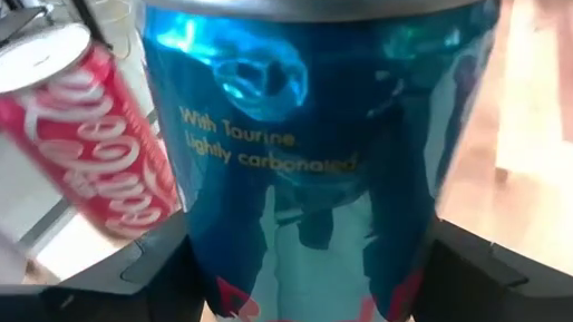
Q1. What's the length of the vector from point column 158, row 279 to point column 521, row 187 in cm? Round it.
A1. Approximately 29 centimetres.

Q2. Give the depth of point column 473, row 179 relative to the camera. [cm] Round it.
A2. Approximately 29 centimetres.

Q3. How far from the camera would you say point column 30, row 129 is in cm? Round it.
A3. Approximately 16 centimetres.

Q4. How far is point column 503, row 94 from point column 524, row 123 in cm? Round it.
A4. Approximately 4 centimetres.

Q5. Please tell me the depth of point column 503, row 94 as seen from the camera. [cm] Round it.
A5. Approximately 35 centimetres.

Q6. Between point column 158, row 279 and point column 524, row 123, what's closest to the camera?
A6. Point column 158, row 279.

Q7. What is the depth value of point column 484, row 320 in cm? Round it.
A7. Approximately 6 centimetres.

